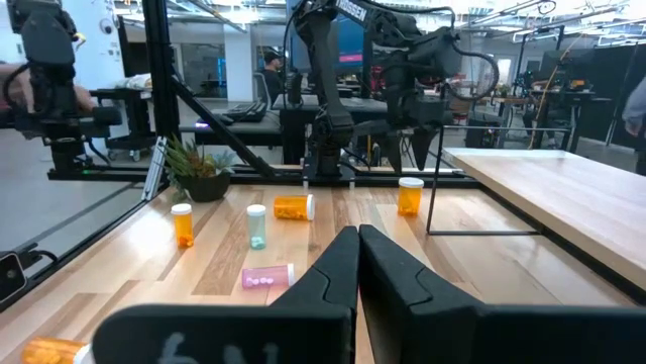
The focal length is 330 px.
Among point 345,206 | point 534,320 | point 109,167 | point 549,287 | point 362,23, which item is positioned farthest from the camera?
point 109,167

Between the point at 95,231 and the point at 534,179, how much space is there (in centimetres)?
66.4

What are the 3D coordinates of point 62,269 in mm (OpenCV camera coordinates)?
(-368, 119, 447)

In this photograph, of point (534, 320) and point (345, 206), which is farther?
point (345, 206)

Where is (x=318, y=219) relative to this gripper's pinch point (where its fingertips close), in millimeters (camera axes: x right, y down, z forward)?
(-28, 50, 510)

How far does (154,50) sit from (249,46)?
11.067 feet

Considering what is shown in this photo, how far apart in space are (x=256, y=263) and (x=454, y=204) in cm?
44.8

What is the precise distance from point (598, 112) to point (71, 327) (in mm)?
5252

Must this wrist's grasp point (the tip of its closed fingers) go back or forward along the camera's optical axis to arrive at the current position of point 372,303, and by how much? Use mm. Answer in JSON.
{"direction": "back", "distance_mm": 27}

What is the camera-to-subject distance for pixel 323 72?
2.307ft

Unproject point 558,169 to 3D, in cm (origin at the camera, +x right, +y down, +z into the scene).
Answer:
(30.6, -1.9, 42.9)

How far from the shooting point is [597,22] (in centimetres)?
372.4

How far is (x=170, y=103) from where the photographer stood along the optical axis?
69.8 cm

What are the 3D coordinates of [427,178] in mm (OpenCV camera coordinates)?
(250, -13, 821)

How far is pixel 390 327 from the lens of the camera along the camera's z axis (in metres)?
0.068

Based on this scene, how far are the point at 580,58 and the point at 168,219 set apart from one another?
4922 millimetres

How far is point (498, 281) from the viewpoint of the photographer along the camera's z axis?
17.84 inches

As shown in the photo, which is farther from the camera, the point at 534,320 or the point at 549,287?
the point at 549,287

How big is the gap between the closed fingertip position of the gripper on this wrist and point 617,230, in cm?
27.2

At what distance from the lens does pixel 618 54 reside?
371.9 centimetres

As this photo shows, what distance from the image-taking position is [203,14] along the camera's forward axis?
3627 millimetres

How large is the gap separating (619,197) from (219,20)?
4.088m

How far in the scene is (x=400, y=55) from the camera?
0.542m

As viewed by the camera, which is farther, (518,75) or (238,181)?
(518,75)

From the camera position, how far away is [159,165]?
681mm

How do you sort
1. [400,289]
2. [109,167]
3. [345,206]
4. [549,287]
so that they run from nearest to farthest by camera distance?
[400,289]
[549,287]
[345,206]
[109,167]

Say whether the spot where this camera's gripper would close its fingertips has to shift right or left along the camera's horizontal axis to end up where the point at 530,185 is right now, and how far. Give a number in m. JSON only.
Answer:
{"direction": "right", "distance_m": 0.216}
